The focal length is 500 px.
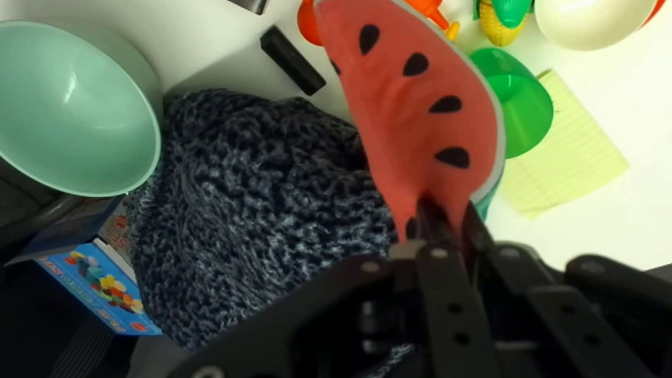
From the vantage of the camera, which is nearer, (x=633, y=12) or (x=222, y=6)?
(x=633, y=12)

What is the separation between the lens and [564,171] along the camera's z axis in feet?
1.596

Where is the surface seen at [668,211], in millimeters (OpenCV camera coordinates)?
(345, 24, 505)

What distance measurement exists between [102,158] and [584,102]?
17.87 inches

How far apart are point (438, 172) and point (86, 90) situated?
0.418 metres

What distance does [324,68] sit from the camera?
0.450m

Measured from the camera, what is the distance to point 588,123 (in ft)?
1.478

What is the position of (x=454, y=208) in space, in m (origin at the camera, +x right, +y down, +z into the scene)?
(0.037, 0.006, 0.154)

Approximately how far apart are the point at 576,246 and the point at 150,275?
1.538 feet

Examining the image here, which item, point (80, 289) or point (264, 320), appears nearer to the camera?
point (264, 320)

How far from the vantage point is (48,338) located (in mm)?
1065

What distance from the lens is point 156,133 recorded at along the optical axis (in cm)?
41.4

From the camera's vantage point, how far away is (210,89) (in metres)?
0.448

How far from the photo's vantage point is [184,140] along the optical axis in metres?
0.453

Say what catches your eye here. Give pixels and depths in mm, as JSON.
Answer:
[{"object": "blue box", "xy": [96, 284], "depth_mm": 967}]

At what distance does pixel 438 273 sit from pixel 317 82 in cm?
35.2

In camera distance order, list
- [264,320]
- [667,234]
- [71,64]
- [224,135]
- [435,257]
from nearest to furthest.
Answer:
[264,320] < [435,257] < [224,135] < [71,64] < [667,234]

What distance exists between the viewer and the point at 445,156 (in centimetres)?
16.7
